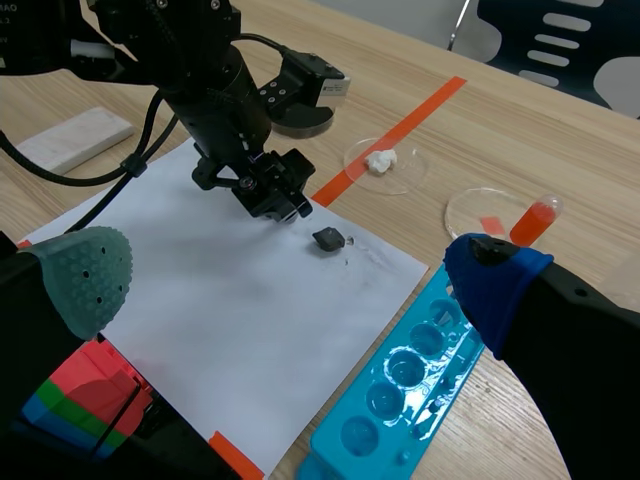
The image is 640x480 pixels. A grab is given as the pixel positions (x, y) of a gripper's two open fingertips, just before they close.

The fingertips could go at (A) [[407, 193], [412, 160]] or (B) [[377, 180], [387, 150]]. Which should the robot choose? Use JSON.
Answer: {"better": "B", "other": "misses"}

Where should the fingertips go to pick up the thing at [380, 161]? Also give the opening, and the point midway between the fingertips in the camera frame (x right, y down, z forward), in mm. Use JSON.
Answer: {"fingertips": [[365, 178], [399, 152]], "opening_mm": 60, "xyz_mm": [61, -79, 421]}

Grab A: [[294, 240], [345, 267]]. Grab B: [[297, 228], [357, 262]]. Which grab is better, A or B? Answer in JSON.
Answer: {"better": "B", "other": "slips"}

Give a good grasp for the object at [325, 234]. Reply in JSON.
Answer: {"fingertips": [[315, 260], [342, 227]]}

